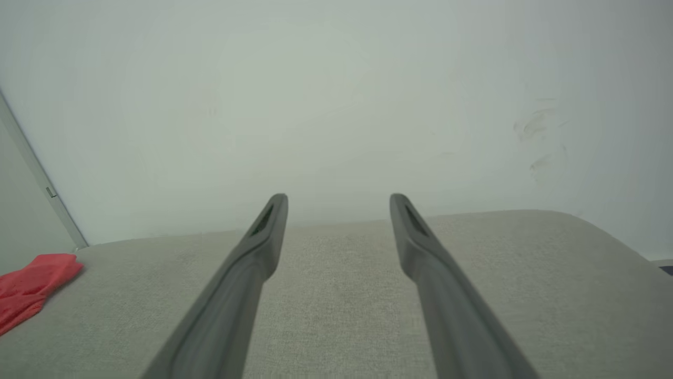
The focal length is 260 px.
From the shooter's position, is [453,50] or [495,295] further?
[453,50]

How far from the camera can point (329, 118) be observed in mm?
599

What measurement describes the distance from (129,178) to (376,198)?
0.718m

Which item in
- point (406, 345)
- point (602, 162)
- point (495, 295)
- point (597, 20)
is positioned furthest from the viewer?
point (602, 162)

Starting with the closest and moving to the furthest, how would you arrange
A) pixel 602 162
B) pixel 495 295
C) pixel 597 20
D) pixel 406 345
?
pixel 406 345, pixel 495 295, pixel 597 20, pixel 602 162

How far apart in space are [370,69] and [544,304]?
497 mm

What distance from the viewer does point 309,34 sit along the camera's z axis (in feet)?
1.764

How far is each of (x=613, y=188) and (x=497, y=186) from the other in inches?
10.67

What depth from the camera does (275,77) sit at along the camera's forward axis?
57.9cm

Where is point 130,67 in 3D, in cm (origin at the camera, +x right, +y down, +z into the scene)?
(-50.5, -29.3, 61.0)

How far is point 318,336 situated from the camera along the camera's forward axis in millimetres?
270

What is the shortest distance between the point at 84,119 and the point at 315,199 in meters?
0.681

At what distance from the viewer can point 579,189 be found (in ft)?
1.927

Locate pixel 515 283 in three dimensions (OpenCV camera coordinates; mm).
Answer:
(215, 116, 300)

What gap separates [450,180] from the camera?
0.620 meters

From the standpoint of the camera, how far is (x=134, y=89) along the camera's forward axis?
24.82 inches

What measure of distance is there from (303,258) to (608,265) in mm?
408

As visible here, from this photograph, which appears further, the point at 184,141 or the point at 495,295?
the point at 184,141

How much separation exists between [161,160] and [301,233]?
49.6cm

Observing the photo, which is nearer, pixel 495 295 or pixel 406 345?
pixel 406 345

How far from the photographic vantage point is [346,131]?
1.986 feet

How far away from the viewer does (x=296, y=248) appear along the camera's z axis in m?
0.434

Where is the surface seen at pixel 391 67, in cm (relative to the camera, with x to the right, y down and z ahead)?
(11.9, -25.3, 54.3)
